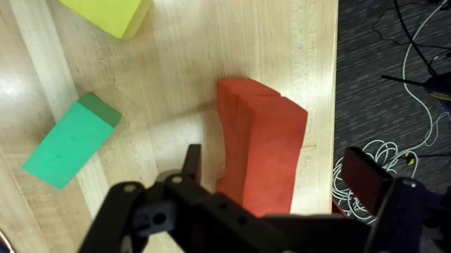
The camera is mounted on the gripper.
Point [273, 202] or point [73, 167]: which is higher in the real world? Point [273, 202].
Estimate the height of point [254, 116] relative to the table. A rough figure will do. 4 in.
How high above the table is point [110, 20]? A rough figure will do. 3 in.
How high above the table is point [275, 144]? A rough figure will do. 4 in.
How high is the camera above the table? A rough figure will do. 10 in.
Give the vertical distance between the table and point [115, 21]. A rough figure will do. 3 in.
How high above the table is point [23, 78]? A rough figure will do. 0 in.
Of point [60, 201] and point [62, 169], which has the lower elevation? Point [60, 201].
